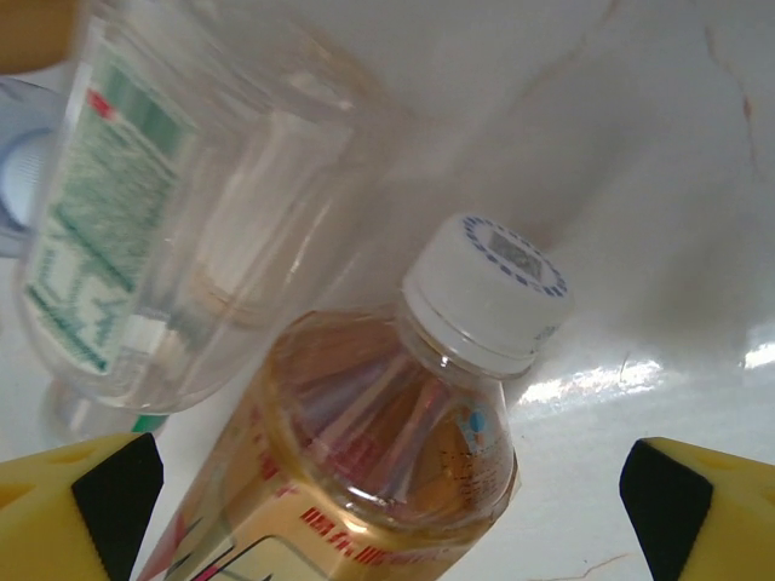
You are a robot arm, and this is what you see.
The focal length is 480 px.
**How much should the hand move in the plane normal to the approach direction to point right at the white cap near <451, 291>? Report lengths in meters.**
Move the gripper 0.011 m to the right and 0.031 m up.

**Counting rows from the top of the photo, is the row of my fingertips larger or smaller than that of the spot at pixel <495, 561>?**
The row number is smaller for the fingertips.

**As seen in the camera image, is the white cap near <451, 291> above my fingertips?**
Yes.

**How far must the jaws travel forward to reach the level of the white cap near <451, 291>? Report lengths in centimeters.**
1.3 cm or so.

